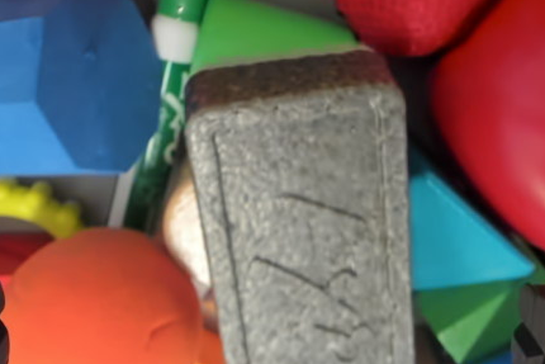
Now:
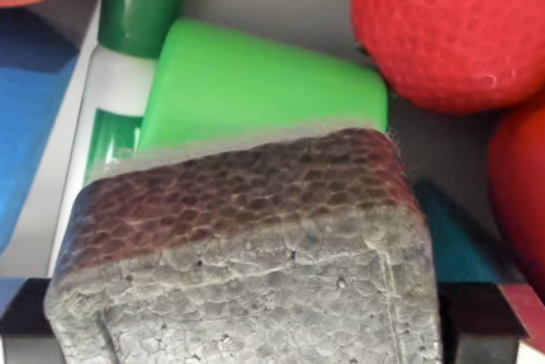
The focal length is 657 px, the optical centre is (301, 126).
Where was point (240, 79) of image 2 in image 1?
[257, 31]
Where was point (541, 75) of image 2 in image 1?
[453, 26]
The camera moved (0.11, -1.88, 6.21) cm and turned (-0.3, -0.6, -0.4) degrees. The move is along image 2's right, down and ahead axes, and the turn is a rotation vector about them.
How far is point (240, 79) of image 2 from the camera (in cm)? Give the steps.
In image 1: (257, 31)
Lens distortion: small
Without the rotation = (257, 31) rotated by (0.3, 0.6, 0.4) degrees = (265, 27)
Parallax in y = 27 - 79 = -52 px
Pixels from centre = 27 - 126 = -99 px
Depth = (focal length * move down - pixels from centre * move ahead) / parallax = (657 * (-1.88) - (-99) * 6.21) / (-52) = (-1235.16 - (-614.79)) / (-52) = -620.37 / (-52) = 11.9 cm
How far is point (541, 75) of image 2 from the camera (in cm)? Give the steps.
In image 1: (453, 26)
Lens distortion: small
Without the rotation = (453, 26) rotated by (0.3, 0.6, 0.4) degrees = (461, 23)
Parallax in x = 461 - 541 = -80 px
Pixels from centre = 461 - 301 = 160 px
Depth = (focal length * move right - pixels from centre * move ahead) / parallax = (657 * 0.11 - 160 * 6.21) / (-80) = (72.27 - 993.6) / (-80) = -921.33 / (-80) = 11.5 cm
